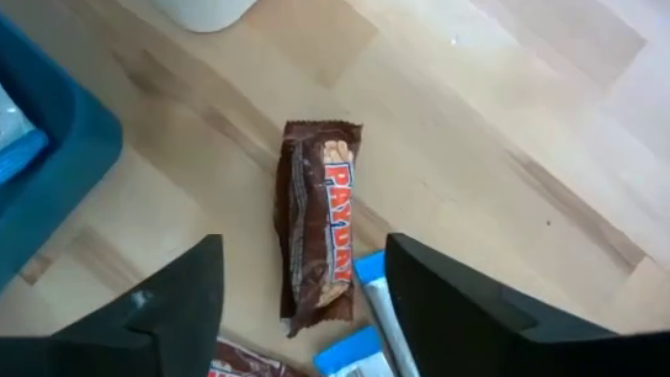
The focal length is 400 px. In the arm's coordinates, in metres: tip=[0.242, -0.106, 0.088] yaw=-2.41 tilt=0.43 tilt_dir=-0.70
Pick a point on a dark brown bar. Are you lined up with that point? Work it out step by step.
Dark brown bar: pixel (315, 219)
Spot straight below the gripper: (311, 241)
Gap right in the image ~ 0.002 m
Gap up in the image ~ 0.010 m
Image right, in the arm's axes = (cos(yaw), sin(yaw)) = (cos(-2.41), sin(-2.41)) = (-0.744, -0.668)
Image up, in the arm's axes = (-sin(yaw), cos(yaw)) = (0.668, -0.744)
Move = gap right * image right + gap up * image up = 0.002 * (-0.744, -0.668) + 0.010 * (0.668, -0.744) = (0.005, -0.009) m
New position = tip + move = (0.242, -0.106) + (0.005, -0.009) = (0.247, -0.115) m
Distance to move = sqrt(0.005**2 + (-0.009)**2) = 0.010 m
Lined up (within 0.02 m)? 0.010 < 0.02, so yes
